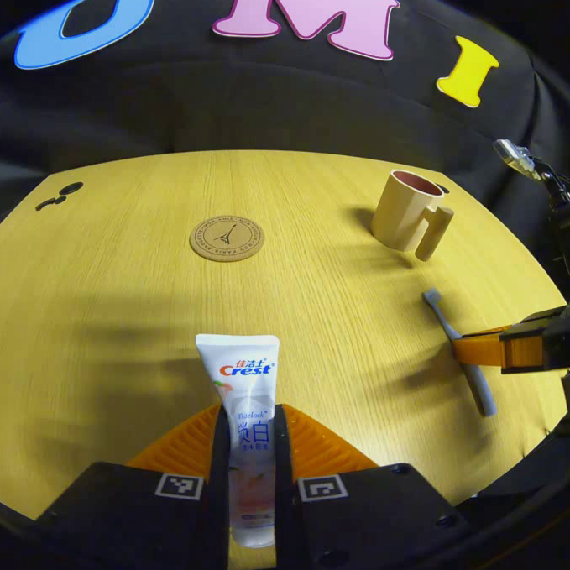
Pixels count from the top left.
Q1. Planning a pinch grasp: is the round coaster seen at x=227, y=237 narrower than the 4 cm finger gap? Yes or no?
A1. no

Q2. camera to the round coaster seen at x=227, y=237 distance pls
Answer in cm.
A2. Its depth is about 32.1 cm.

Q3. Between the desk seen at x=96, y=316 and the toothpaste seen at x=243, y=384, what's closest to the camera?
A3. Pretty sure it's the toothpaste.

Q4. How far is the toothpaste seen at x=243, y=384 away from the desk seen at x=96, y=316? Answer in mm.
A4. They're about 189 mm apart.

